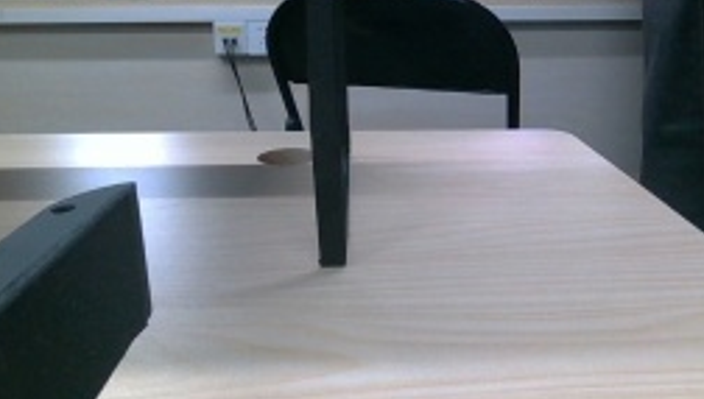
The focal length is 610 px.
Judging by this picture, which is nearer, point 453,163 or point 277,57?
point 453,163

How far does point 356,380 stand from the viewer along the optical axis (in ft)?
0.741

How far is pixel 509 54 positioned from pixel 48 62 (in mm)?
1205

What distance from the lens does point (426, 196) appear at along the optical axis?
411mm

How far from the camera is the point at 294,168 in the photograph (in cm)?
47.3

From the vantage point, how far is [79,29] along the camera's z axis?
1534 millimetres

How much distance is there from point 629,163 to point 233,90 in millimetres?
1061

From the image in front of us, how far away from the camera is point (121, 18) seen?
151.9cm

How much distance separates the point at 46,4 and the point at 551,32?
1.265 metres

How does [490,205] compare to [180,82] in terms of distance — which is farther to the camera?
[180,82]

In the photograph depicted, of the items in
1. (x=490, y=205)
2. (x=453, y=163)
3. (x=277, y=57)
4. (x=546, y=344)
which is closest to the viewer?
(x=546, y=344)

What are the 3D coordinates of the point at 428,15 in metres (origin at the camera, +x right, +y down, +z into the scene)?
(0.122, -0.292, 0.944)

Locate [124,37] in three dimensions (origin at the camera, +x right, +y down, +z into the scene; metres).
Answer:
(-0.577, -0.412, 1.541)

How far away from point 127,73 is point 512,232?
143.4 centimetres

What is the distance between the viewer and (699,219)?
1.278m

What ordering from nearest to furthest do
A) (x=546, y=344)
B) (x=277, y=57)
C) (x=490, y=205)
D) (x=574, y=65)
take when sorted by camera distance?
(x=546, y=344), (x=490, y=205), (x=277, y=57), (x=574, y=65)

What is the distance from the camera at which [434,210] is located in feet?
1.276

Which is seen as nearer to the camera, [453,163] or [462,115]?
[453,163]

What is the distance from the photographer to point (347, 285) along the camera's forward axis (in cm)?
29.4

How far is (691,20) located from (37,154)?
1211 millimetres

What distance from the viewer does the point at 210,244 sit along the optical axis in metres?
0.344

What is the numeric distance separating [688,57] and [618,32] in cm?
28.0

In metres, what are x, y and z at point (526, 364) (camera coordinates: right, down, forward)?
(0.067, 0.063, 0.233)
